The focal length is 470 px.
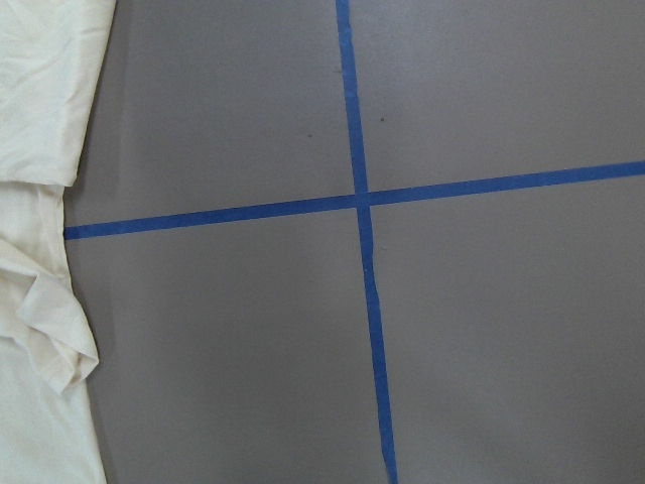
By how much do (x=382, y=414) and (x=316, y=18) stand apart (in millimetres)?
299

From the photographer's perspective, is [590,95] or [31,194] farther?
[31,194]

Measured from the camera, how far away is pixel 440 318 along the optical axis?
1.133 feet

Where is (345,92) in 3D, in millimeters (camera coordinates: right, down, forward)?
(16, -110, 345)

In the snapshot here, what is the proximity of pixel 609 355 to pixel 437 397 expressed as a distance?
0.419ft

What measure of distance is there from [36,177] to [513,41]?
0.360 meters

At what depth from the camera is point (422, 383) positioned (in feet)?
1.140

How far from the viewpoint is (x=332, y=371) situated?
351 mm

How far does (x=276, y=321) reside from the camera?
13.89 inches

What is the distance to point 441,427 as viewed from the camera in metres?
0.348

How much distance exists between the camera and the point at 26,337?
0.359m

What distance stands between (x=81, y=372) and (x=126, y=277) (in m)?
0.081

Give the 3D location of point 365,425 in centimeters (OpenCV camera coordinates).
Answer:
(3.1, 13.9, 35.1)

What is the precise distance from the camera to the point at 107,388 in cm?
36.2

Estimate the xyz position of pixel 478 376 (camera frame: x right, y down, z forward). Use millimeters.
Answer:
(114, 101, 345)

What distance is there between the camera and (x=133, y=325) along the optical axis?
36.0cm

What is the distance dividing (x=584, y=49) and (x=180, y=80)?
0.296 m

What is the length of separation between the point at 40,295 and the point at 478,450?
1.120 ft

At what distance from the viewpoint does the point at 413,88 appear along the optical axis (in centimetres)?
34.2
